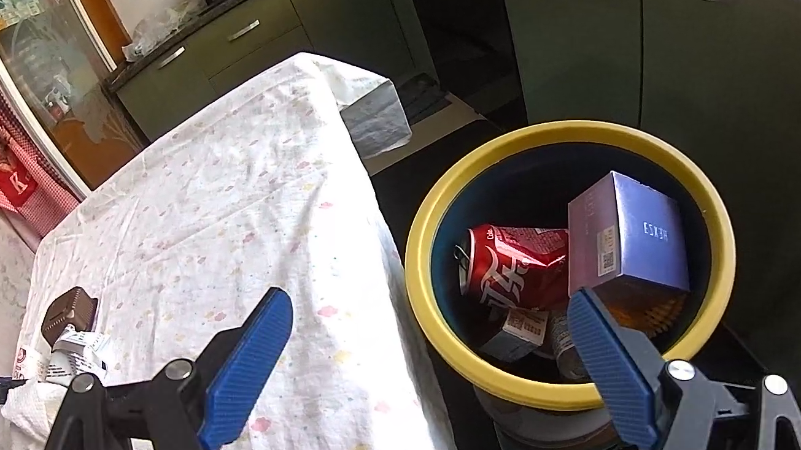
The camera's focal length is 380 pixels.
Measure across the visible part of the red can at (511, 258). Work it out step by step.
Actual size ~ 6.5 cm
Endpoints: (511, 227), (511, 308)
Size in pixels = 308 - 227 = 81 px
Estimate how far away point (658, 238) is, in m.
0.228
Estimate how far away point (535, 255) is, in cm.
27.6
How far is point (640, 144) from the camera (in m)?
0.277
